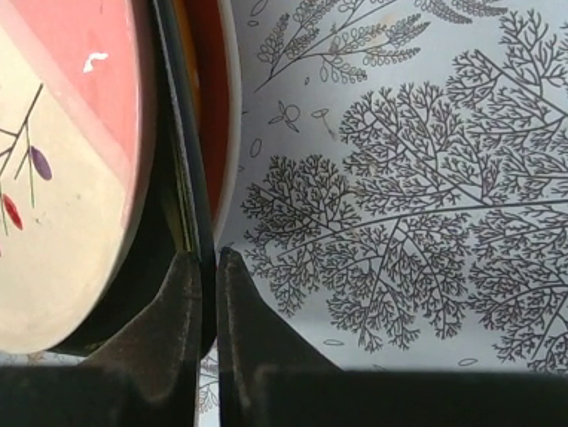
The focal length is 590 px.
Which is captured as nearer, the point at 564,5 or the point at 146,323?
the point at 146,323

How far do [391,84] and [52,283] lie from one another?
126 mm

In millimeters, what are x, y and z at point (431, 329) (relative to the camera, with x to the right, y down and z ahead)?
(45, 36, 189)

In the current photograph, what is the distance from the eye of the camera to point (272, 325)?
9.6 centimetres

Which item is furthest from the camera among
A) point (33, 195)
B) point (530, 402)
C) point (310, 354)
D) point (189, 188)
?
point (33, 195)

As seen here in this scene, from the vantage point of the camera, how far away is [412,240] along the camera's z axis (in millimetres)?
188

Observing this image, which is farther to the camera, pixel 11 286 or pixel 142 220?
pixel 11 286

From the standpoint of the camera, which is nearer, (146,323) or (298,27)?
(146,323)

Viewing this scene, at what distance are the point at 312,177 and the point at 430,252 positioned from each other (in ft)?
0.15

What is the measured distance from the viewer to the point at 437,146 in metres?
0.18

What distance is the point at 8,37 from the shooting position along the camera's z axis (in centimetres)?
17.0

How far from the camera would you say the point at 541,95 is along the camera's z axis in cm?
16.2

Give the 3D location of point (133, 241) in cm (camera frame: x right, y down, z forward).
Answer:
(-4.3, 0.8, 16.2)

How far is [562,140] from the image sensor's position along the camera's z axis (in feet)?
0.53

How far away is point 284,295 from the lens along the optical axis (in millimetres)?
217

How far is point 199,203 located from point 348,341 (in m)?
0.09

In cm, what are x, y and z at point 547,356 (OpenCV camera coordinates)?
(7.3, 4.0, 17.3)

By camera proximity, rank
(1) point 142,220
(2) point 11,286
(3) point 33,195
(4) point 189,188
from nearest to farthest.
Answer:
(4) point 189,188
(1) point 142,220
(3) point 33,195
(2) point 11,286

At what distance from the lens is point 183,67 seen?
5.22 inches

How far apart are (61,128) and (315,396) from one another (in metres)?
0.15

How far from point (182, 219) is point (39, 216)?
0.07 metres

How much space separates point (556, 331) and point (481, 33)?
0.278 feet

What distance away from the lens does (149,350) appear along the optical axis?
3.26 inches
